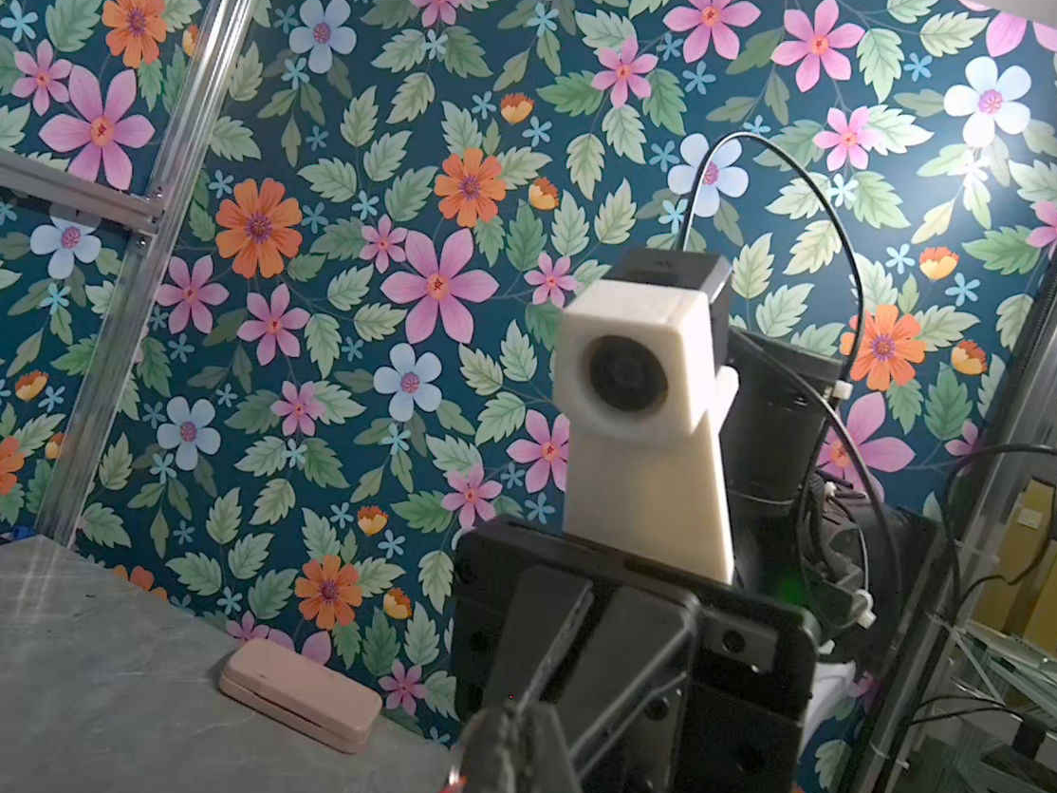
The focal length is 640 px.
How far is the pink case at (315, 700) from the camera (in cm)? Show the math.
Real span ≈ 16.4 cm
Edge pixels: (229, 659), (371, 727)
Apparent span = √((371 - 229)² + (727 - 659)²) = 157 px
Distance from the camera = focal length × real span / apparent span = 640 × 16.4 / 157 = 66.9 cm
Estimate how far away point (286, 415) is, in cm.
81.5
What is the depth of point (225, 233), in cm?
82.2
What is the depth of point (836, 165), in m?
0.710
